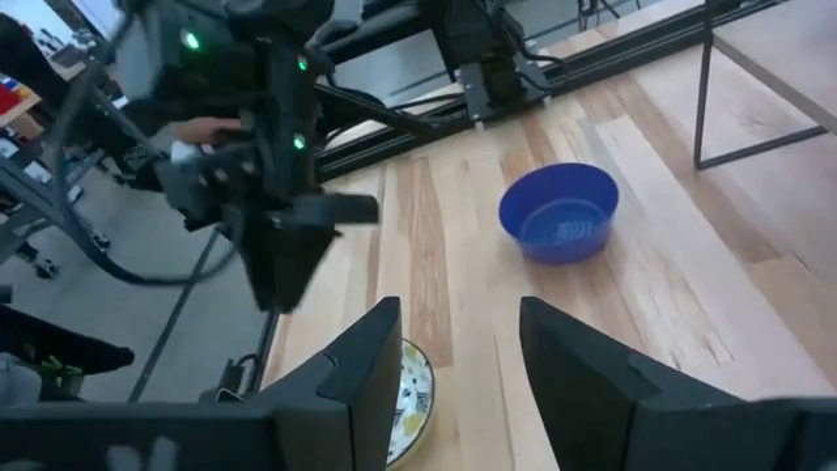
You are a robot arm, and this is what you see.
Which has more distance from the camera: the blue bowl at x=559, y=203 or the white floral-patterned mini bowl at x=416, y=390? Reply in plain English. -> The blue bowl.
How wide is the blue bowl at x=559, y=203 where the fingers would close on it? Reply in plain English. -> Just about 0.112 m.
